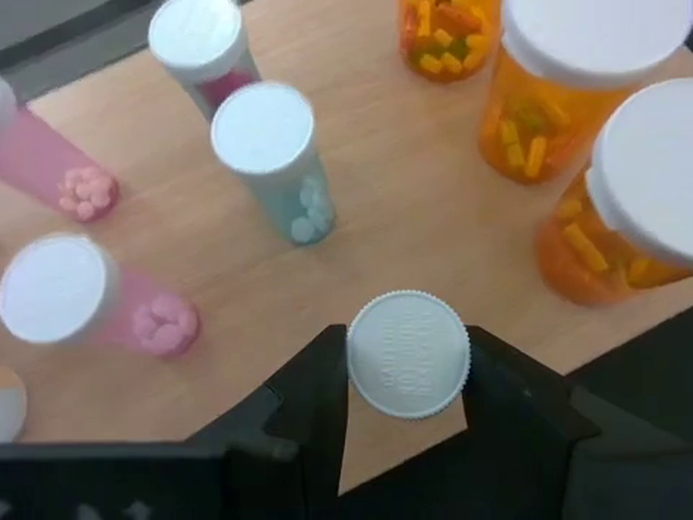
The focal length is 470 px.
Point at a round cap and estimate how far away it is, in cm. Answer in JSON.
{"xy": [407, 344], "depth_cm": 9.1}
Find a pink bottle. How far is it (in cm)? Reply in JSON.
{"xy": [74, 298], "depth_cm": 10.6}
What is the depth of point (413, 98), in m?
0.184
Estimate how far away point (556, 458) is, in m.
0.062
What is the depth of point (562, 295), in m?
0.158
